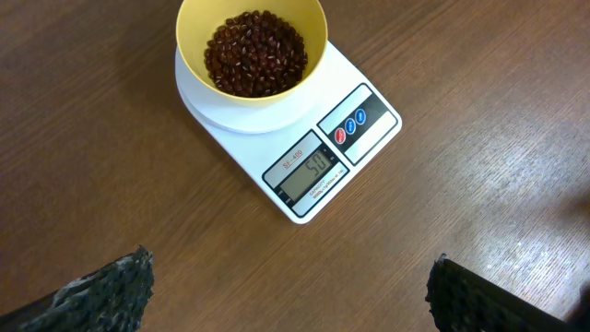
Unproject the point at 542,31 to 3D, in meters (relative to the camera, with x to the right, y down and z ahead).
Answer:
(0.295, -0.161, 0.353)

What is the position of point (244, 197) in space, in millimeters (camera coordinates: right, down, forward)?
(-50, 31, 297)

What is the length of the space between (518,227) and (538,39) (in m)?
0.225

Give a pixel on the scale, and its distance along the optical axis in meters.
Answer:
(346, 82), 0.301 meters

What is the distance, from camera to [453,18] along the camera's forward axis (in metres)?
0.348

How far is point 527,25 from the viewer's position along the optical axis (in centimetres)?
35.4

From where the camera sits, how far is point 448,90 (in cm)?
33.2

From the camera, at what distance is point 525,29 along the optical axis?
352mm

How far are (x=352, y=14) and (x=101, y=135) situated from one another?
300 millimetres

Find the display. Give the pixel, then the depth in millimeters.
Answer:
(304, 170), 287 millimeters

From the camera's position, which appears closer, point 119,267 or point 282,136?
point 119,267

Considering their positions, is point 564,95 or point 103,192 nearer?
point 103,192

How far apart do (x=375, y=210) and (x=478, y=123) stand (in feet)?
0.506

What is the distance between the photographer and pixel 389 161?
31.3cm

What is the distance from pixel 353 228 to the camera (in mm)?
299

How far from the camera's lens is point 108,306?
0.074m

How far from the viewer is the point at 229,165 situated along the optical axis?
0.302m

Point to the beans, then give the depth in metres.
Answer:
(255, 53), 0.269 metres

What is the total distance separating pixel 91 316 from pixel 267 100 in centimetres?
19.3

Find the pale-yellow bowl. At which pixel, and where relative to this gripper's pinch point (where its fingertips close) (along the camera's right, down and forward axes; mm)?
[192,41], offset (-86, -139, 156)
